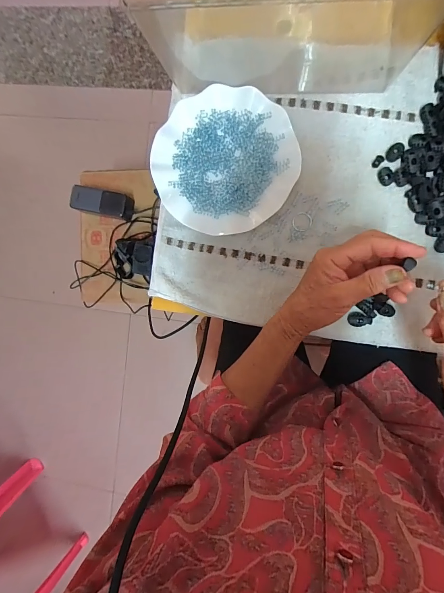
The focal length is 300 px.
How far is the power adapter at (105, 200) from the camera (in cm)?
69.3
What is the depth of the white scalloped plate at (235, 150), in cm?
39.8
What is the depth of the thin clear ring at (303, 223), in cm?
39.4
